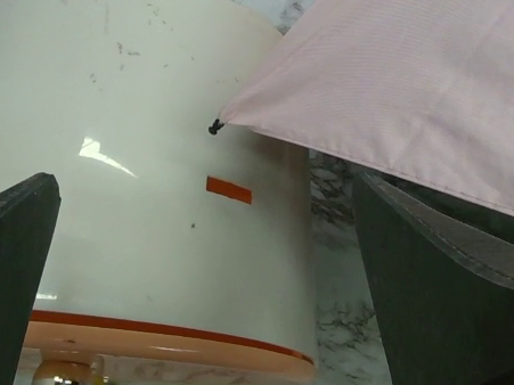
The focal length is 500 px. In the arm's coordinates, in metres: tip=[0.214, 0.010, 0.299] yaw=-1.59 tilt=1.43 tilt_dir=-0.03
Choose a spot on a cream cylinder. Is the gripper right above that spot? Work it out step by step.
Cream cylinder: at (100, 58)
Spot straight below the gripper: (195, 234)
Offset right in the picture ≈ -0.044 m
Offset up in the picture ≈ 0.076 m
Picture right, in the arm's axes = (cos(yaw), sin(yaw)) = (cos(-1.59), sin(-1.59)) = (-0.019, -1.000)
Picture up, in the arm's axes = (-sin(yaw), cos(yaw)) = (1.000, -0.019)
Move = offset right × picture right + offset up × picture up = -0.044 × (-0.019, -1.000) + 0.076 × (1.000, -0.019) = (0.077, 0.043) m
New position = tip + move = (0.214, 0.010) + (0.077, 0.043) = (0.291, 0.053) m
Distance to move = √(0.077² + 0.043²) = 0.088 m
Lined up (within 0.02 m)? 0.088 ≥ 0.02, so no
